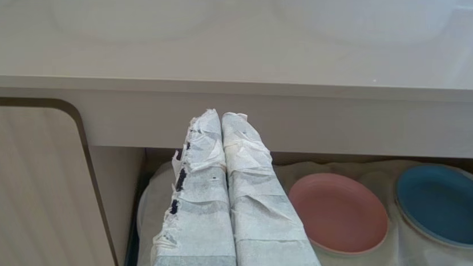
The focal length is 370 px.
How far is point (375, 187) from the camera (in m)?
0.778
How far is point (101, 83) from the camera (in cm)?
36.7
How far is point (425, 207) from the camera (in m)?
0.742
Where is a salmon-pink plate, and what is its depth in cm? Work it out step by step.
Pixel: (342, 212)
Edges: (322, 173), (361, 253)
Size in pixels = √((361 - 322)² + (253 - 173)²) = 89 px
Physical size ≈ 18.1 cm
Distance from the camera = focal length × physical size / size in pixels = 370 × 18.1 / 89 = 75.2 cm
